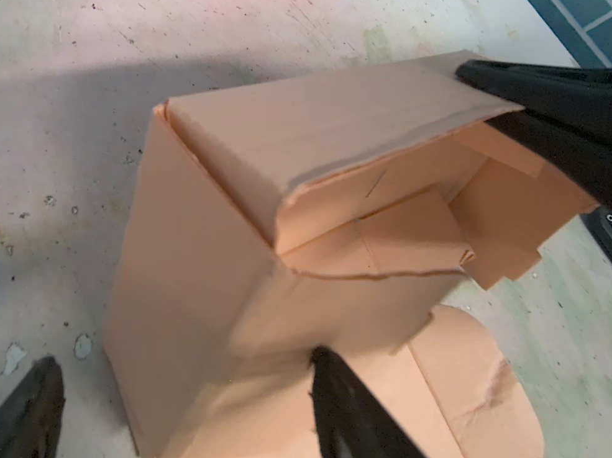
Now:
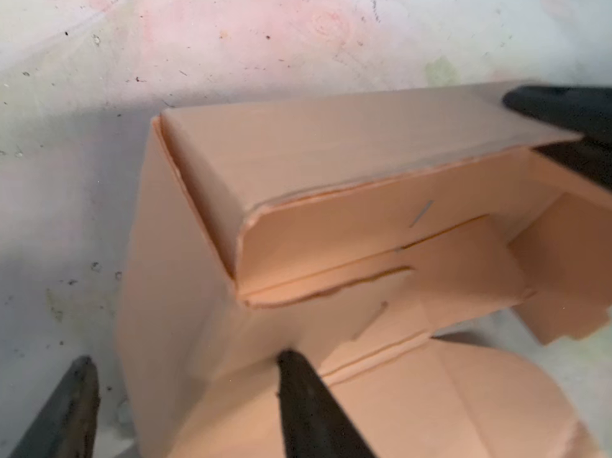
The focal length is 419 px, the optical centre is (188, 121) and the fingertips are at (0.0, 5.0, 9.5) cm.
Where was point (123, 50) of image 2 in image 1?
out of view
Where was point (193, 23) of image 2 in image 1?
out of view
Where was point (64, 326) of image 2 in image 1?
[15, 260]
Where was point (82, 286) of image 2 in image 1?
[35, 219]
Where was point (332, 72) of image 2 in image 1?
[284, 26]
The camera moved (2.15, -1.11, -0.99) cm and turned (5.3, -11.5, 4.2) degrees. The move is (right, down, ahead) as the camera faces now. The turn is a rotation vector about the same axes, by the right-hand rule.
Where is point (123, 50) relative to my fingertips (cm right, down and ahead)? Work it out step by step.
Same point in image 1: out of view, so can't triangulate
Depth: about 24.9 cm
Right of the camera: about -3.9 cm
Down from the camera: about -4.0 cm
Offset = (right, down, depth) - fingertips = (-3.9, -4.0, 24.9) - (0.0, 5.0, 9.5) = (-3.9, -9.0, 15.4) cm
Between the fingers? no
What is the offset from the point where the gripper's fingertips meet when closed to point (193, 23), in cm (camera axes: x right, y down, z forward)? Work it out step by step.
Same point in image 1: out of view, so can't triangulate
Depth: about 27.5 cm
Right of the camera: about 0.3 cm
Down from the camera: about -6.0 cm
Offset = (right, down, depth) - fingertips = (0.3, -6.0, 27.5) - (0.0, 5.0, 9.5) = (0.3, -11.0, 18.0) cm
Between the fingers? no
